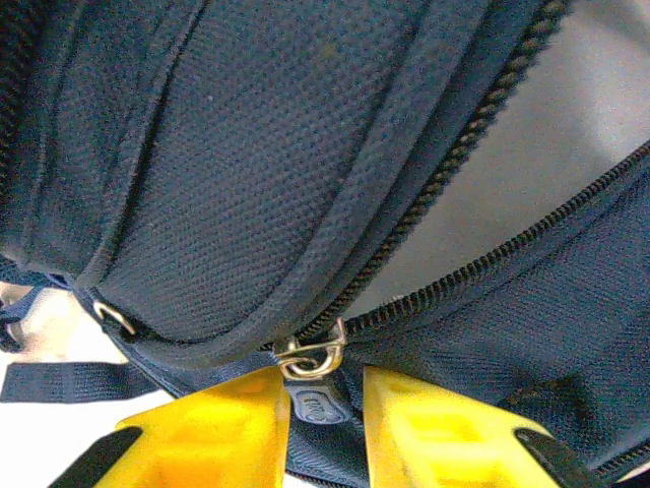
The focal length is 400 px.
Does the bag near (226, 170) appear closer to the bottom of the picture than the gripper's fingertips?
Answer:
No.
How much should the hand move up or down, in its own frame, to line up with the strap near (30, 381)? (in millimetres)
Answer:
Down: 120 mm.
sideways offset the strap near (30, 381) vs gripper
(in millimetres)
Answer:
Left: 190 mm.
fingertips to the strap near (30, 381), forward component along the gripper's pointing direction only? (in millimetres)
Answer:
116 mm.
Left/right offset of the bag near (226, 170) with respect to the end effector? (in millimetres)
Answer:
Left: 18 mm.
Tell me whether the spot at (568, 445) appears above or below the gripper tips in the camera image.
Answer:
Below.
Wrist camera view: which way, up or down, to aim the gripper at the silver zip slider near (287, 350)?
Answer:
Up.
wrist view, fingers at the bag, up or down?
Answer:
Up.
